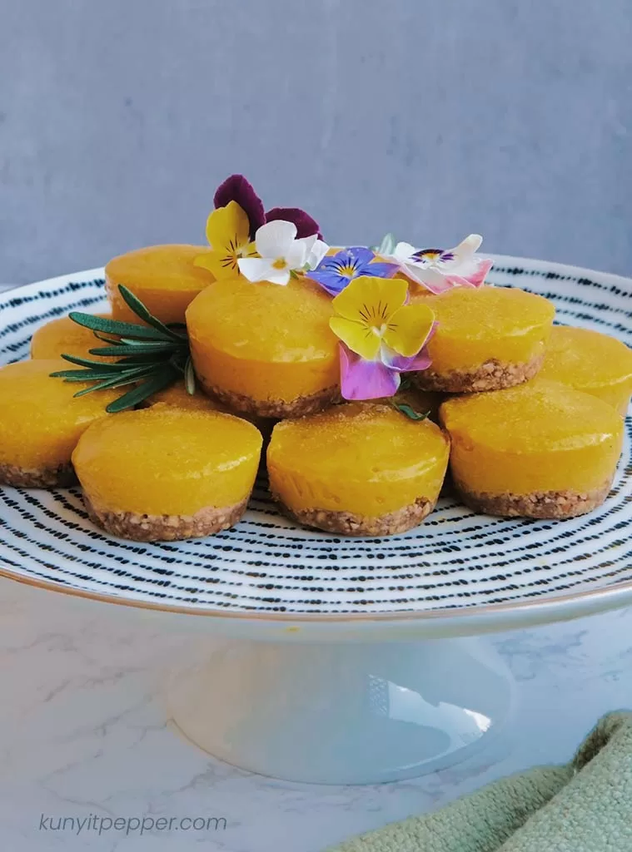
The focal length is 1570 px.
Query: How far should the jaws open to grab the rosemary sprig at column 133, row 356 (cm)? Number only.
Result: 3.7
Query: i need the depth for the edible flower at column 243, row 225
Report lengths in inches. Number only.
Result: 18.8
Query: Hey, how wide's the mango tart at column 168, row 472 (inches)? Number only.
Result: 1.9
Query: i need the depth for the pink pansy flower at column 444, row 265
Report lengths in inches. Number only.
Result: 18.5
